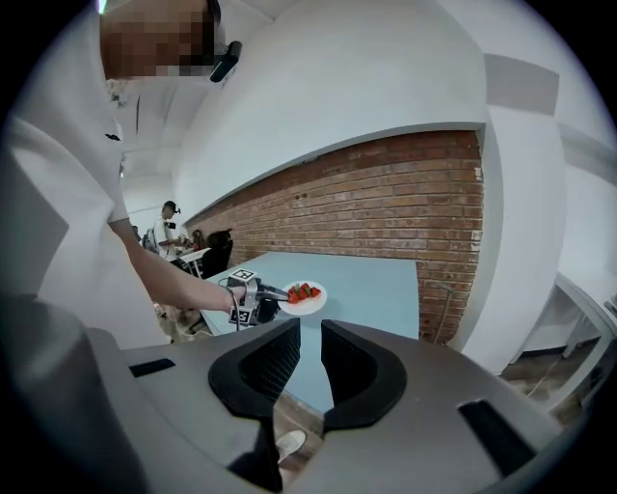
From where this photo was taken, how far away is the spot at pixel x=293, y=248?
The spot at pixel x=293, y=248 sits about 120.5 centimeters away.
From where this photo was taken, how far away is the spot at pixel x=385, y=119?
The spot at pixel x=385, y=119 sits about 48.4 centimeters away.
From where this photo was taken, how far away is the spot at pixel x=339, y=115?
The spot at pixel x=339, y=115 sits about 58.3 centimeters away.
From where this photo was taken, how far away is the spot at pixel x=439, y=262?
The spot at pixel x=439, y=262 sits about 63.2 centimeters away.
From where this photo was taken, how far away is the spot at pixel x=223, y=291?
The spot at pixel x=223, y=291 sits about 32.6 centimeters away.
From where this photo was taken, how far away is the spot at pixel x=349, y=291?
The spot at pixel x=349, y=291 sits about 55.9 centimeters away.
